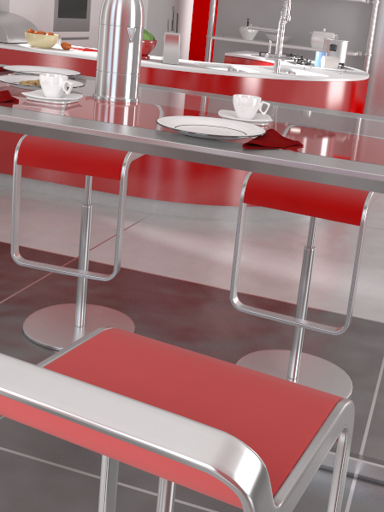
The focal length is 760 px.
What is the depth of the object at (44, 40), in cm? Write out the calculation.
Opposite edges: (25, 37), (58, 40)
Real size ≈ 20.4 cm
Size in pixels = √((58 − 25)² + (40 − 37)²) = 33 px
Depth = focal length × real size / size in pixels = 760 × 20.4 / 33 = 469.8 cm
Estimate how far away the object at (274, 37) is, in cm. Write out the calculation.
Opposite edges: (265, 36), (290, 36)
Real size ≈ 25.6 cm
Size in pixels = 290 − 265 = 25 px
Depth = focal length × real size / size in pixels = 760 × 25.6 / 25 = 778.2 cm
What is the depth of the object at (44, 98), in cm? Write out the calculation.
Opposite edges: (22, 93), (82, 98)
Real size ≈ 13.5 cm
Size in pixels = √((82 − 22)² + (98 − 93)²) = 60 px
Depth = focal length × real size / size in pixels = 760 × 13.5 / 60 = 171.0 cm
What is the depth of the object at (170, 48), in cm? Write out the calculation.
Opposite edges: (172, 32), (170, 64)
Real size ≈ 18.9 cm
Size in pixels = √((172 − 170)² + (64 − 32)²) = 32 px
Depth = focal length × real size / size in pixels = 760 × 18.9 / 32 = 448.9 cm
